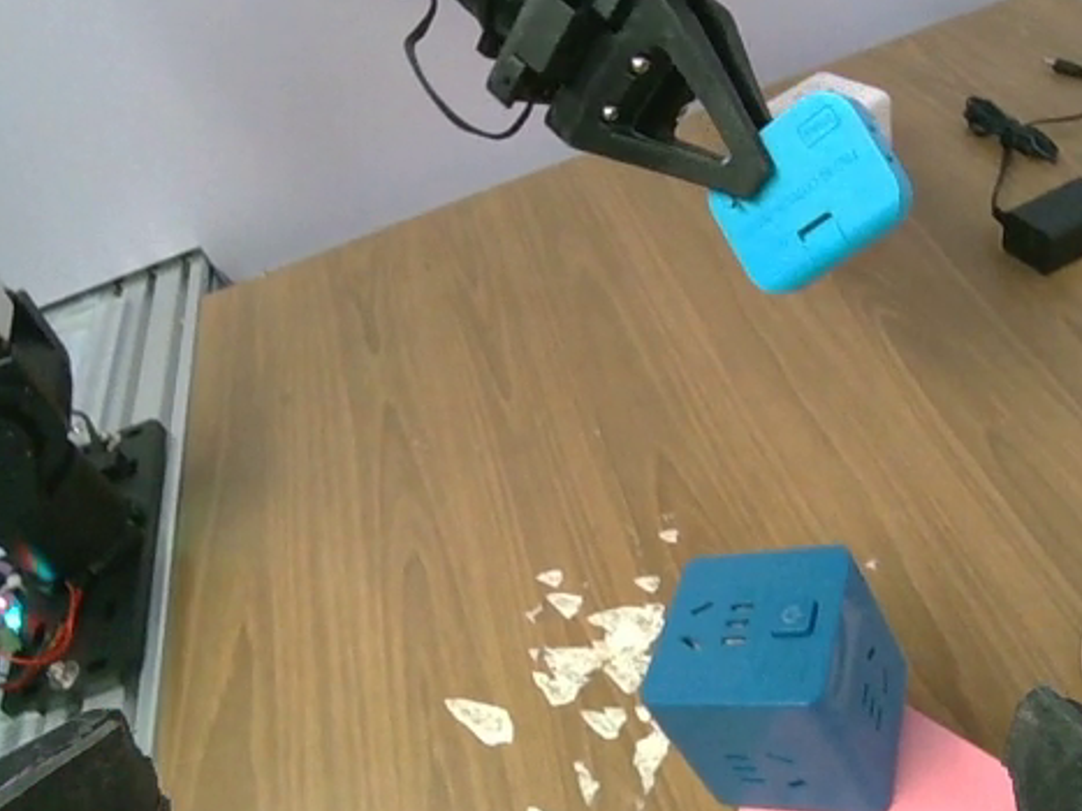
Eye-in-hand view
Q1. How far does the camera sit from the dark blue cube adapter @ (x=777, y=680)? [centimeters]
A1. 25.2

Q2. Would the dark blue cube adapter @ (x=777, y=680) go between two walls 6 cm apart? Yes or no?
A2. no

